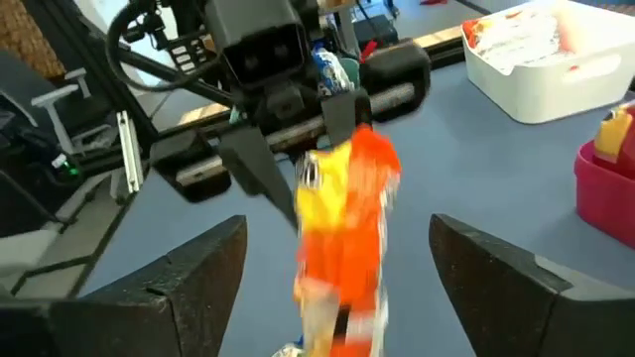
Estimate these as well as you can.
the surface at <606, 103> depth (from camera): 0.379 m
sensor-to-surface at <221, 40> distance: 0.170 m
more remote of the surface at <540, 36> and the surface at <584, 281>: the surface at <540, 36>
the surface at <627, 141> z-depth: 0.226 m
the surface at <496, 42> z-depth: 0.457 m
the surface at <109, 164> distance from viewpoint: 0.658 m
